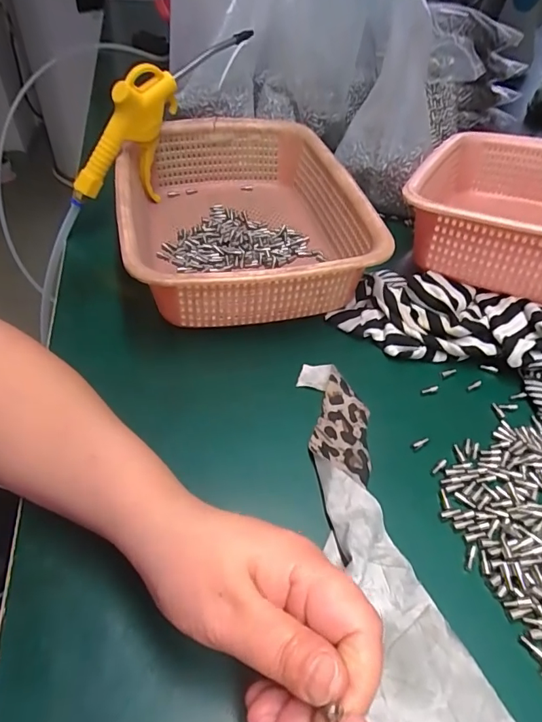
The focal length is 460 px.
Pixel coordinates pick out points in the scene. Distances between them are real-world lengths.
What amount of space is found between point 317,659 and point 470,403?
246 millimetres

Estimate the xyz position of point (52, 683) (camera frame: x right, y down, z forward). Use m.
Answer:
(-0.103, 0.152, 0.219)

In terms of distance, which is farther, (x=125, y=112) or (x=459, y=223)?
(x=125, y=112)

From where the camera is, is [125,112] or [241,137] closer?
[125,112]

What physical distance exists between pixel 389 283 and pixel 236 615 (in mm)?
322

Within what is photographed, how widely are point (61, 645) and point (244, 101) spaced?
0.626m

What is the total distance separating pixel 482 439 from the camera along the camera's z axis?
0.331 meters

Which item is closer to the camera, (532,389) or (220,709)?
(220,709)

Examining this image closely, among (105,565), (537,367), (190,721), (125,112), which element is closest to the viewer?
(190,721)

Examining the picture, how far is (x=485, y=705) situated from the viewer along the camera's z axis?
0.723ft

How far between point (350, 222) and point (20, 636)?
400 mm

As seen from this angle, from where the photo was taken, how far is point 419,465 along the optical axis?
0.316 meters

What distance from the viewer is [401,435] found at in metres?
0.333

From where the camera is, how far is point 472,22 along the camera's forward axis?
0.675m

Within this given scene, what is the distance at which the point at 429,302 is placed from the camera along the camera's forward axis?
1.314ft

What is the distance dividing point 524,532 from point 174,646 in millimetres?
210

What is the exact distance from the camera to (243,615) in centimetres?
18.0

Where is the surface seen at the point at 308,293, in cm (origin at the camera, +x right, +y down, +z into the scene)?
(3.1, -5.5, 37.6)

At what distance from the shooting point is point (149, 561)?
198mm

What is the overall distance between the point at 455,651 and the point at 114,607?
17.8 centimetres

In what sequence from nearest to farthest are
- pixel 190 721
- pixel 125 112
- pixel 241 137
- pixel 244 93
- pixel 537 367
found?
1. pixel 190 721
2. pixel 537 367
3. pixel 125 112
4. pixel 241 137
5. pixel 244 93

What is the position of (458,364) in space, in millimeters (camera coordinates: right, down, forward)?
(157, 3, 386)

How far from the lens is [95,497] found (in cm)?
22.5
